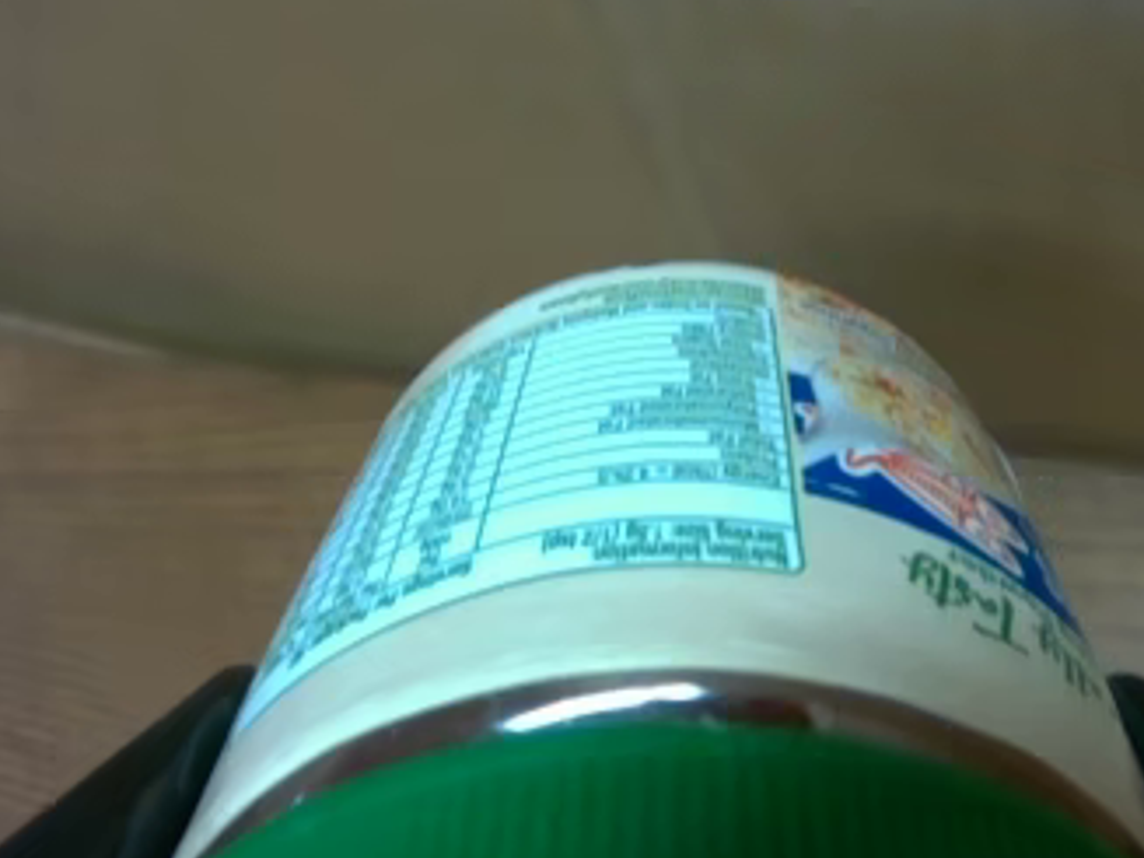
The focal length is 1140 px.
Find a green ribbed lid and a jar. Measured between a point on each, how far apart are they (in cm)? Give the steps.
Green ribbed lid: pixel (613, 835), depth ~ 5.5 cm
Jar: pixel (676, 702), depth ~ 6.1 cm
Difference in the image plane ~ 0.5 cm
Depth difference = 6.1 - 5.5 = 0.6 cm
Distance = sqrt(difference in the image plane**2 + depth difference**2) = sqrt(0.5**2 + 0.6**2) = 0.8 cm
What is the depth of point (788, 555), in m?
0.070
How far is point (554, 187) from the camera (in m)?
0.222
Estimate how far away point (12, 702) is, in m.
0.266
